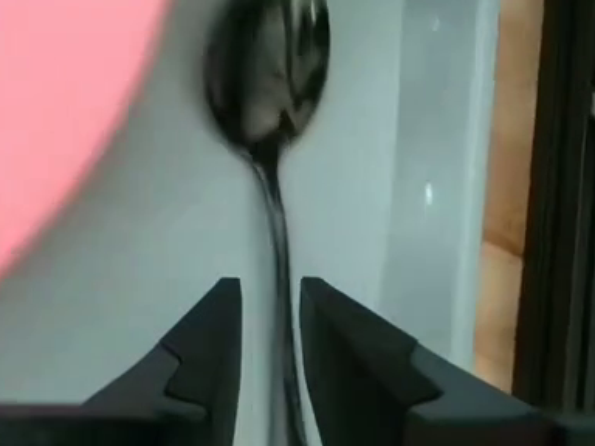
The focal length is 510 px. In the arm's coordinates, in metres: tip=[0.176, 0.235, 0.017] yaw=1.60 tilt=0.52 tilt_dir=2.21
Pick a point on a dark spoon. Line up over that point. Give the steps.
Dark spoon: at (270, 37)
Spot straight below the gripper: (215, 268)
Offset right in the image: about 0.013 m
Offset up in the image: about 0.062 m
Image right, in the arm's axes = (cos(yaw), sin(yaw)) = (cos(1.60), sin(1.60)) = (-0.029, 1.000)
Image up, in the arm's axes = (-sin(yaw), cos(yaw)) = (-1.000, -0.029)
Move = offset right * image right + offset up * image up = 0.013 * (-0.029, 1.000) + 0.062 * (-1.000, -0.029) = (-0.062, 0.011) m
Target = tip + move = (0.176, 0.235) + (-0.062, 0.011) = (0.114, 0.246) m
Length of the move = sqrt((-0.062)^2 + 0.011^2) = 0.063 m
Lined up to begin with (within 0.02 m)? 0.063 >= 0.02, so no
